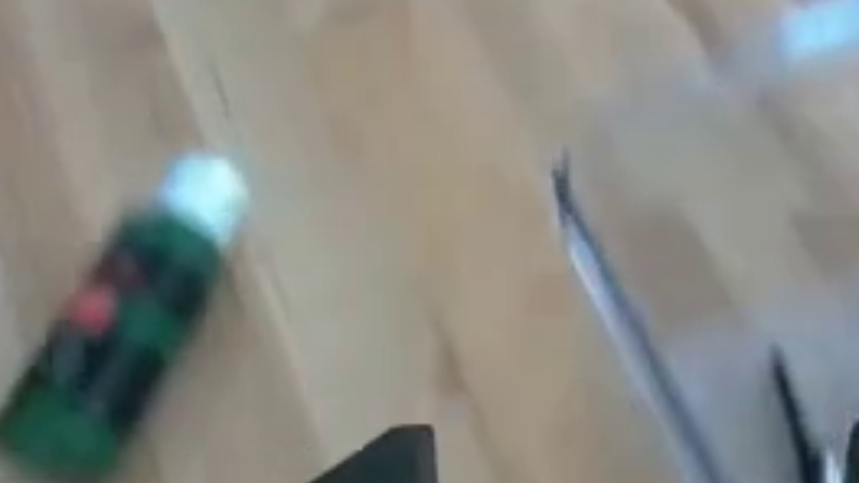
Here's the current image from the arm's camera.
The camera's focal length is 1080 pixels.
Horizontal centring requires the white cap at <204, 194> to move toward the right.
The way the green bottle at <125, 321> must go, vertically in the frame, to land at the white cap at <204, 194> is up.
